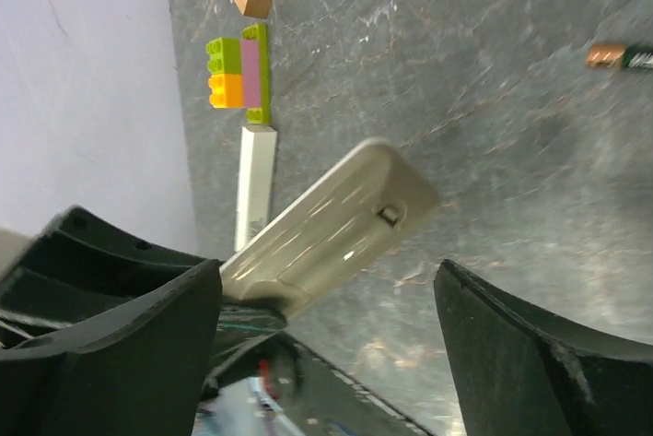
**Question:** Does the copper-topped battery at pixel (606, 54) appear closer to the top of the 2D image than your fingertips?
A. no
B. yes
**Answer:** B. yes

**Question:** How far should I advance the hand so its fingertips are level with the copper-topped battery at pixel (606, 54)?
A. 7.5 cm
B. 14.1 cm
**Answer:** A. 7.5 cm

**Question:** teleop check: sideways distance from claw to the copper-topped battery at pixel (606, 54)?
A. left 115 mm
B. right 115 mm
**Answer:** B. right 115 mm

